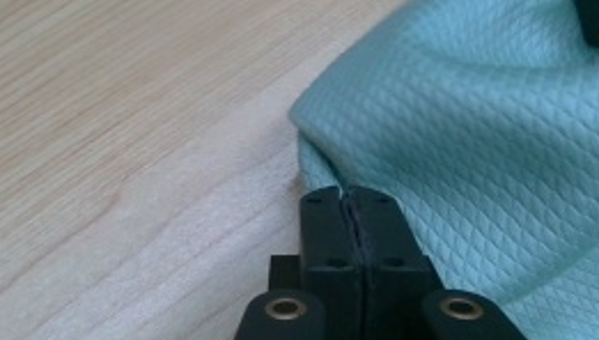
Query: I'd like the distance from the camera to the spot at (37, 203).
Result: Approximately 13.5 centimetres.
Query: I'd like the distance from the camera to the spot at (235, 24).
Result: Approximately 16.5 centimetres.
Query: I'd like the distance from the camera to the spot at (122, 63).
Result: Approximately 15.7 centimetres.
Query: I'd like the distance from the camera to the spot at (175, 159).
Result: Approximately 14.2 centimetres.
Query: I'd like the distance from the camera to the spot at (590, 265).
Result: Approximately 11.1 centimetres.
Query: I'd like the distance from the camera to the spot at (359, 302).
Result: Approximately 7.8 centimetres.
